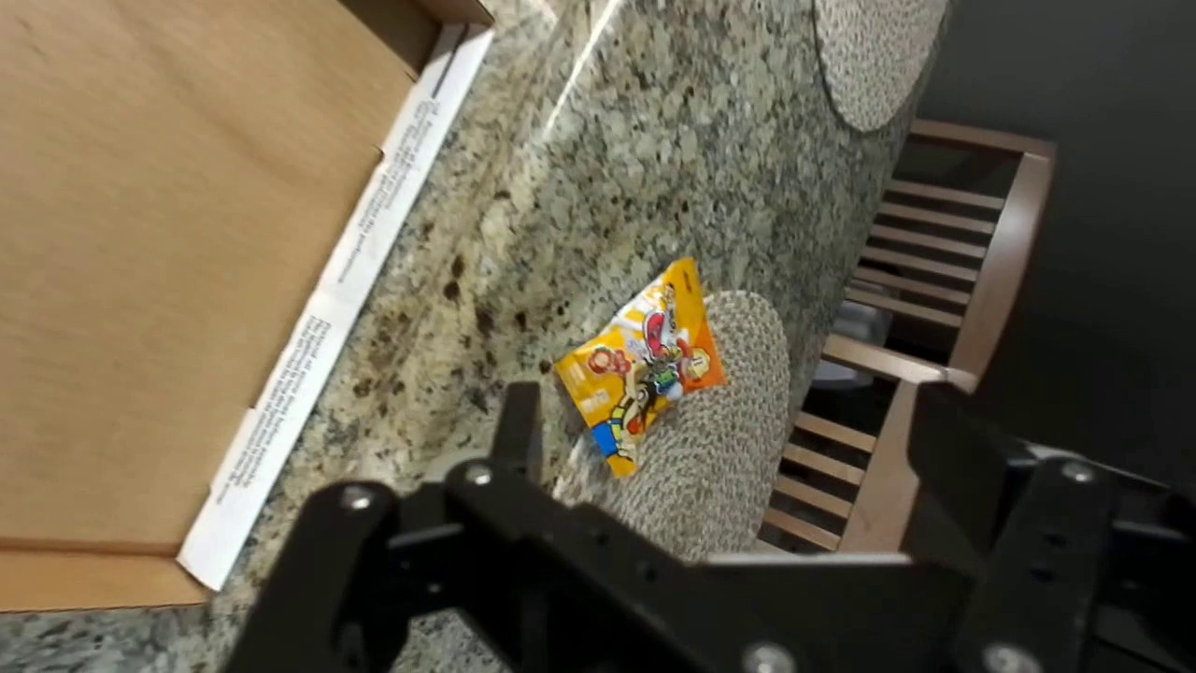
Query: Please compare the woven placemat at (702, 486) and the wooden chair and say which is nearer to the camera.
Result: the woven placemat
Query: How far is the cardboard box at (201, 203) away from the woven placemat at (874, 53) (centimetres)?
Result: 54.1 cm
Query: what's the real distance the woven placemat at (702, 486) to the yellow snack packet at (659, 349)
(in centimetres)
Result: 19.5 cm
